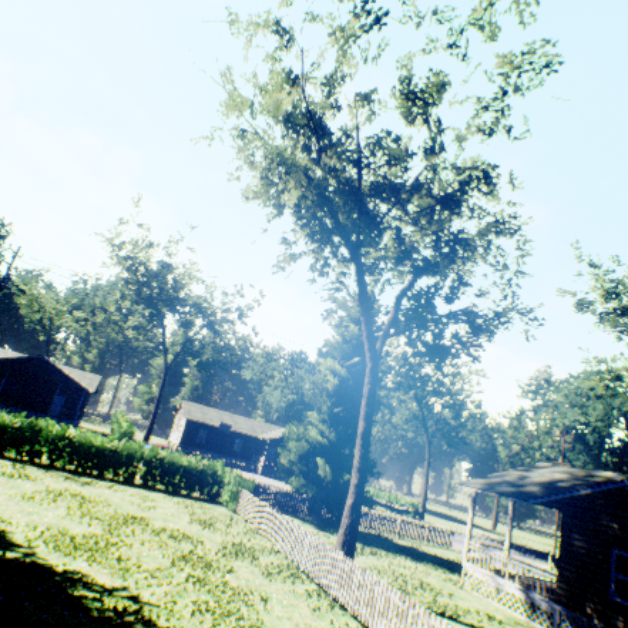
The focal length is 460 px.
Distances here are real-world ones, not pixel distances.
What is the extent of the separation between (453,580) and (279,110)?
23.1 meters

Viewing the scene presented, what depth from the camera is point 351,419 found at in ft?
103

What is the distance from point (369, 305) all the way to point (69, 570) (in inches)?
562

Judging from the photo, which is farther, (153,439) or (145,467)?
(153,439)

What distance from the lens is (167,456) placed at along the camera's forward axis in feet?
87.7

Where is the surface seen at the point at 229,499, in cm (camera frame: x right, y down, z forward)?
(-473, 1026, 2522)

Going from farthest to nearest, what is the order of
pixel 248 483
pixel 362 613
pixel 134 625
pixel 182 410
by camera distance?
pixel 182 410, pixel 248 483, pixel 362 613, pixel 134 625

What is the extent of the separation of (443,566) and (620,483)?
13242mm

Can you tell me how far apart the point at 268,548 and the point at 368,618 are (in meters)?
6.94

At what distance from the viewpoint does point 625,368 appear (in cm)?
3741

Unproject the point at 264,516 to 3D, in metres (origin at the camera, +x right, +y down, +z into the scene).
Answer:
(-2.37, 9.36, 21.12)

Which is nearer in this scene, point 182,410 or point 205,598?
point 205,598

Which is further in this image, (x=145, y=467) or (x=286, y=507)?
(x=286, y=507)

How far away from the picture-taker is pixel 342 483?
94.5ft

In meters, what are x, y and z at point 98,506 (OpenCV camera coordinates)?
(-8.58, 7.62, 17.85)

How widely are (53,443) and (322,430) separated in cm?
1583

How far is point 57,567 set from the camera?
10875mm

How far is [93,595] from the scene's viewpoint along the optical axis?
9.76 meters

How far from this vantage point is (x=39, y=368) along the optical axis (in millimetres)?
46094

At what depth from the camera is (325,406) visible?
29.7 metres

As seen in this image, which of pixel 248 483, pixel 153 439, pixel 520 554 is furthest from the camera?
pixel 153 439

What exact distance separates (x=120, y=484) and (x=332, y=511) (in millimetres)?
12572

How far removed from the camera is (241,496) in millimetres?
24956
